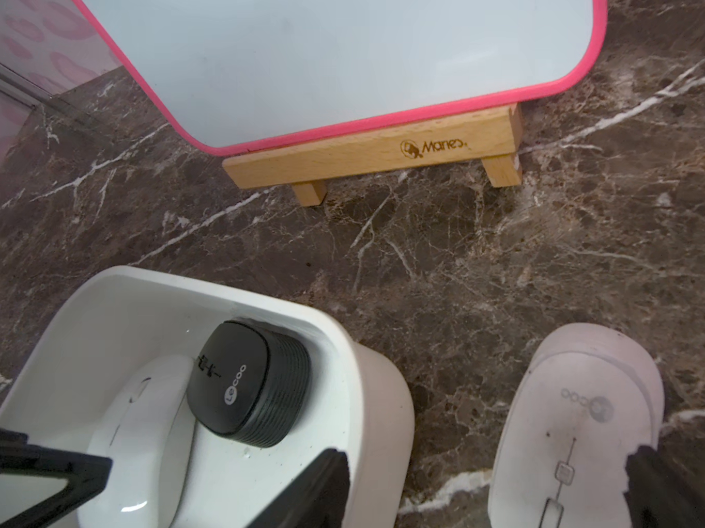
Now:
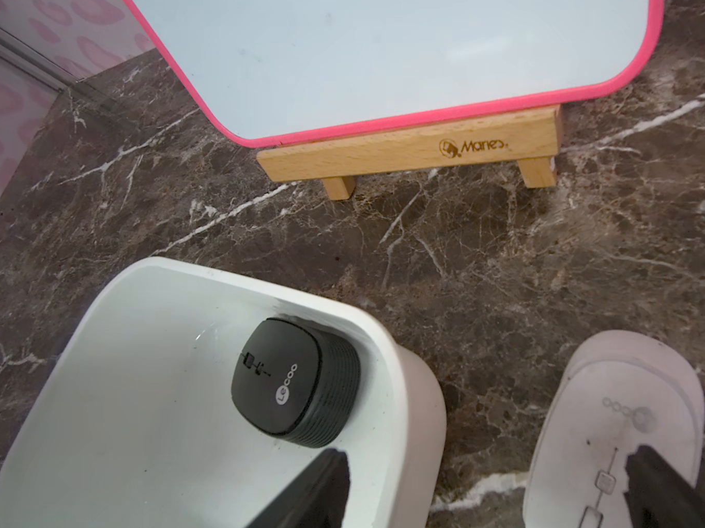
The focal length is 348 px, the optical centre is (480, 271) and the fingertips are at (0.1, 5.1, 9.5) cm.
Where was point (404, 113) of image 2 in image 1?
[366, 116]
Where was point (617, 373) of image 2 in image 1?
[576, 364]
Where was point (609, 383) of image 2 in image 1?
[567, 374]
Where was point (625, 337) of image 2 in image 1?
[585, 329]
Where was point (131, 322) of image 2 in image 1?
[92, 333]
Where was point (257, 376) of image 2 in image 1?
[209, 378]
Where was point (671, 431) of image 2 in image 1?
[628, 419]
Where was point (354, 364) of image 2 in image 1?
[304, 363]
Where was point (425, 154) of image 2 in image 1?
[387, 155]
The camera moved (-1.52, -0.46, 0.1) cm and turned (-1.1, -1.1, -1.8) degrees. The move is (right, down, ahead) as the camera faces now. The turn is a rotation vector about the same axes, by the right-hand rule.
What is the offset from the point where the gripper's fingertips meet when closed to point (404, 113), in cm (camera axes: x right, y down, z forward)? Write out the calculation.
Match in image 1: (366, 116)
Lens distortion: small
Without the rotation = (366, 116) rotated by (1.1, 1.1, 1.8) degrees = (377, 105)
Shift in x = 377 − 404 = -27 px
Pixels from centre = 377 − 480 = -103 px
Depth = (focal length × move right − pixels from centre × move ahead) / shift = (348 × (-1.52) − (-103) × 0.1) / (-27) = (-528.96 − (-10.3)) / (-27) = -518.66 / (-27) = 19.2 cm
Right of the camera ≈ -4.2 cm
Down from the camera ≈ -8.2 cm
Offset = (right, down, depth) − fingertips = (-4.2, -8.2, 19.2) − (0.1, 5.1, 9.5) = (-4.3, -13.3, 9.7) cm
Between the fingers? no
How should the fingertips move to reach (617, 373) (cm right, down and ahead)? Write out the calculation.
Match in image 1: (576, 364)
Lens distortion: small
Without the rotation = (576, 364) rotated by (1.1, 1.1, 1.8) degrees = (580, 360)
Shift in x = 580 − 617 = -37 px
Pixels from centre = 580 − 480 = 100 px
Depth = (focal length × move right − pixels from centre × move ahead) / shift = (348 × (-1.52) − 100 × 0.1) / (-37) = (-528.96 − 10) / (-37) = -538.96 / (-37) = 14.6 cm
Right of the camera ≈ 5.8 cm
Down from the camera ≈ 4.0 cm
Offset = (right, down, depth) − fingertips = (5.8, 4.0, 14.6) − (0.1, 5.1, 9.5) = (5.7, -1.1, 5.1) cm
Between the fingers? no
